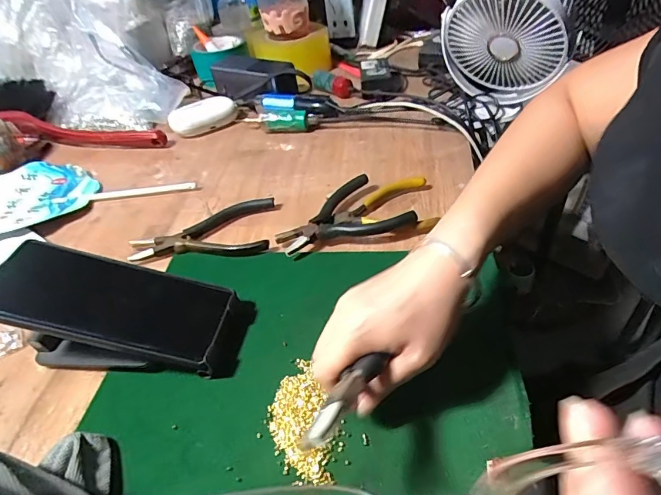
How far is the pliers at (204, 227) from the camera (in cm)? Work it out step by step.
Edge pixels: (128, 259), (268, 240)
Physical size across the line of sight ≈ 14.6 cm
Size in the image = √((268 − 128)² + (259 − 240)²) = 141 px
Focal length ≈ 430 px
Depth = focal length × physical size ÷ size in the image = 430 × 14.6 ÷ 141 = 44.5 cm
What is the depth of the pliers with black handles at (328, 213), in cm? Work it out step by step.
Edge pixels: (276, 242), (414, 211)
Physical size across the line of sight ≈ 14.2 cm
Size in the image = √((414 − 276)² + (242 − 211)²) = 141 px
Depth = focal length × physical size ÷ size in the image = 430 × 14.2 ÷ 141 = 43.3 cm
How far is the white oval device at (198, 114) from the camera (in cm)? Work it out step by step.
Edge pixels: (169, 127), (238, 106)
Physical size across the line of sight ≈ 10.1 cm
Size in the image = √((238 − 169)² + (127 − 106)²) = 72 px
Depth = focal length × physical size ÷ size in the image = 430 × 10.1 ÷ 72 = 60.3 cm
